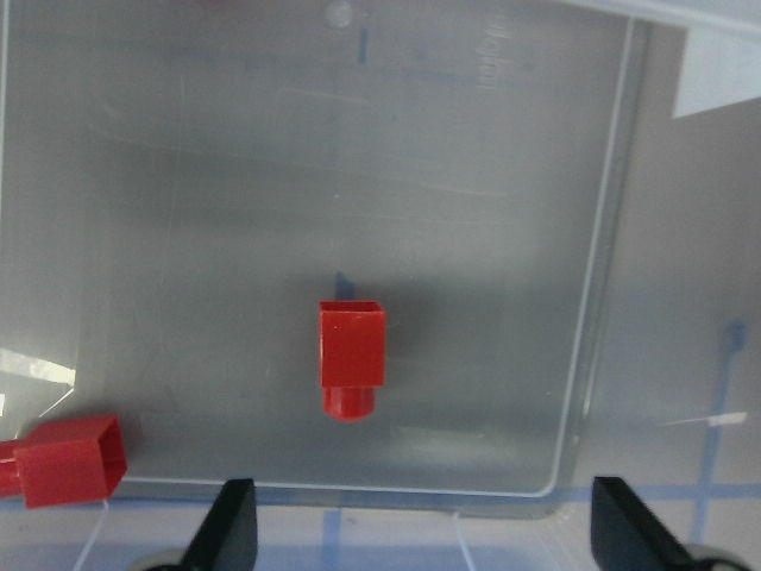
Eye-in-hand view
Prompt: Which way is the red block at pixel (353, 375) from the hand, and how far along each of the hand's axes?
Response: left: 1.0 inches, up: 0.2 inches, forward: 4.0 inches

